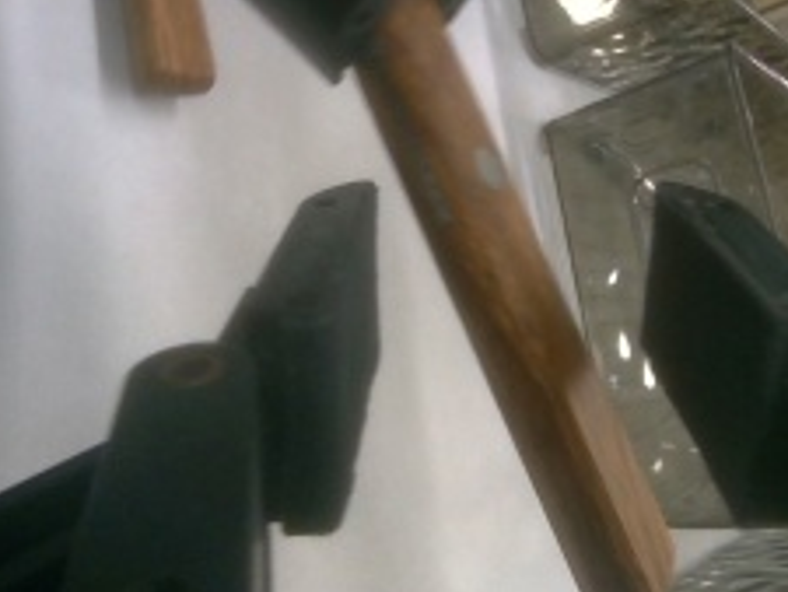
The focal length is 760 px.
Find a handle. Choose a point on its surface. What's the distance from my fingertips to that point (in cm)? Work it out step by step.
Where the fingertips would meet: at (503, 233), depth ≈ 11.2 cm
Handle: at (492, 296), depth ≈ 9.3 cm
Forward = object depth − fingertip depth = 9.3 − 11.2 = -1.9 cm
Right of the fingertips ≈ -0.3 cm
Down from the fingertips ≈ 0.6 cm
Distance = √(forward² + right² + down²) = √((-1.9)² + (-0.3)² + 0.6²) = 2.0 cm
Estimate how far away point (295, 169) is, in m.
0.19
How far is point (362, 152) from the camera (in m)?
0.21
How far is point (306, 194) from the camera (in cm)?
19.1
